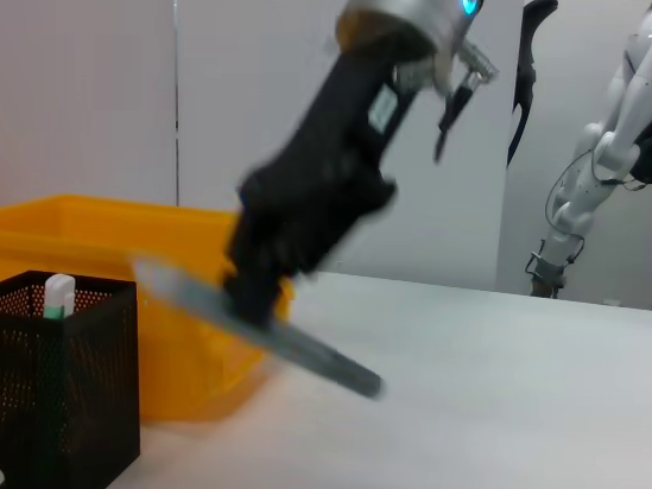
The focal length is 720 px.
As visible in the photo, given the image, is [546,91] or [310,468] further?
[546,91]

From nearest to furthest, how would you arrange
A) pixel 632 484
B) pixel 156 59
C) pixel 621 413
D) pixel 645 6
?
pixel 632 484, pixel 621 413, pixel 156 59, pixel 645 6

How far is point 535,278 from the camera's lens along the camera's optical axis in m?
2.10

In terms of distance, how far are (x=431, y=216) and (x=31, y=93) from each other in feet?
1.50

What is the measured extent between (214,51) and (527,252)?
193.0cm

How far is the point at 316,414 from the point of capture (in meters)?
0.51

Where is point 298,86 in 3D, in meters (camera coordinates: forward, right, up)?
(0.869, -0.033, 0.190)

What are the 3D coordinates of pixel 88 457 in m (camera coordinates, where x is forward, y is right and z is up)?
(0.391, -0.127, -0.114)

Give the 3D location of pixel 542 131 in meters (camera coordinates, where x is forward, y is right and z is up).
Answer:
(2.508, 0.745, 0.392)

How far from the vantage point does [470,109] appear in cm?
83.9

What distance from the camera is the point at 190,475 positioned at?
43.1cm

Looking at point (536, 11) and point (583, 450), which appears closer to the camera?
point (583, 450)

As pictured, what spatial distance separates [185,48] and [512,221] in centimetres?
190.4

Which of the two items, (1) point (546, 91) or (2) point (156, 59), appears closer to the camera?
(2) point (156, 59)

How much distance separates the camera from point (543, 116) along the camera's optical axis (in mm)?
2497

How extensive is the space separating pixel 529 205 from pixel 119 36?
202.4cm

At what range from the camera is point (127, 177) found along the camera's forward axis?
81.4cm

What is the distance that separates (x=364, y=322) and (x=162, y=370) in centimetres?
27.5

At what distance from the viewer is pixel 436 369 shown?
1.965 feet

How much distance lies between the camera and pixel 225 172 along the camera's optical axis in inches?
35.76

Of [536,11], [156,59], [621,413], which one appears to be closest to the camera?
[621,413]

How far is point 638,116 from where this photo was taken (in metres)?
1.84

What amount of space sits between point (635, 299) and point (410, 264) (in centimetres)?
186.2
